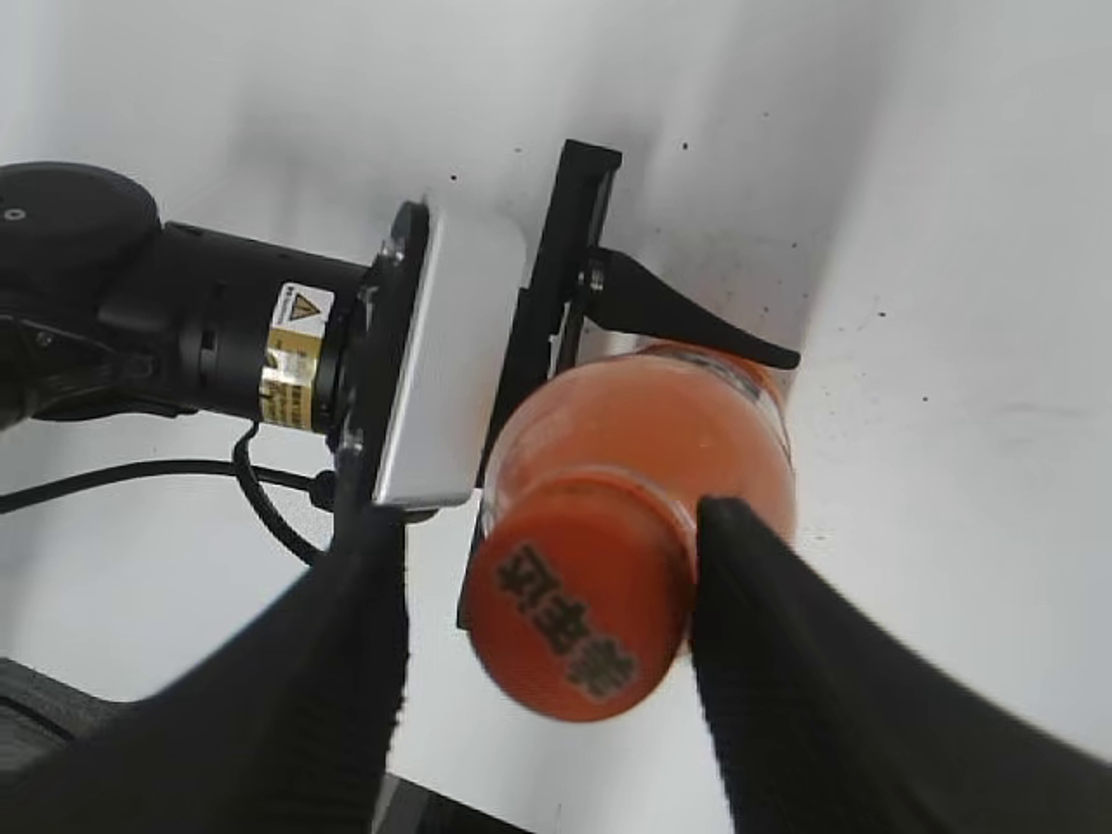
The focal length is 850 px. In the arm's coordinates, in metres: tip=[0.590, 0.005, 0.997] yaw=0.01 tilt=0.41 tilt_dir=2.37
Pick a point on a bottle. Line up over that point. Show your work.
Bottle: pixel (603, 464)
Where the gripper would land: (551, 565)
Offset right in the picture ~ 0.006 m
Offset up in the picture ~ 0.014 m
Picture right, in the arm's axes = (cos(yaw), sin(yaw)) = (cos(0.01), sin(0.01)) = (1.000, 0.010)
Picture up, in the arm's axes = (-sin(yaw), cos(yaw)) = (-0.010, 1.000)
Move = offset right * picture right + offset up * picture up = 0.006 * (1.000, 0.010) + 0.014 * (-0.010, 1.000) = (0.006, 0.014) m
New position = tip + move = (0.590, 0.005) + (0.006, 0.014) = (0.596, 0.019) m
Length of the move = sqrt(0.006**2 + 0.014**2) = 0.015 m
Already lined up (within 0.02 m)? 0.015 < 0.02, so yes
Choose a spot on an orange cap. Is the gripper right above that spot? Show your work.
Orange cap: pixel (581, 581)
Where the gripper would land: (551, 565)
Offset right in the picture ~ 0.008 m
Offset up in the picture ~ 0.004 m
Picture right, in the arm's axes = (cos(yaw), sin(yaw)) = (cos(0.01), sin(0.01)) = (1.000, 0.010)
Picture up, in the arm's axes = (-sin(yaw), cos(yaw)) = (-0.010, 1.000)
Move = offset right * picture right + offset up * picture up = 0.008 * (1.000, 0.010) + 0.004 * (-0.010, 1.000) = (0.008, 0.004) m
New position = tip + move = (0.590, 0.005) + (0.008, 0.004) = (0.598, 0.009) m
Length of the move = sqrt(0.008**2 + 0.004**2) = 0.009 m
Lined up (within 0.02 m)? 0.009 < 0.02, so yes
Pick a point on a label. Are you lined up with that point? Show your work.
Label: pixel (299, 322)
Where the gripper would land: (551, 565)
Offset right in the picture ~ -0.104 m
Offset up in the picture ~ 0.026 m
Picture right, in the arm's axes = (cos(yaw), sin(yaw)) = (cos(0.01), sin(0.01)) = (1.000, 0.010)
Picture up, in the arm's axes = (-sin(yaw), cos(yaw)) = (-0.010, 1.000)
Move = offset right * picture right + offset up * picture up = -0.104 * (1.000, 0.010) + 0.026 * (-0.010, 1.000) = (-0.104, 0.025) m
New position = tip + move = (0.590, 0.005) + (-0.104, 0.025) = (0.486, 0.030) m
Length of the move = sqrt((-0.104)**2 + 0.025**2) = 0.107 m
Lined up (within 0.02 m)? 0.107 >= 0.02, so no
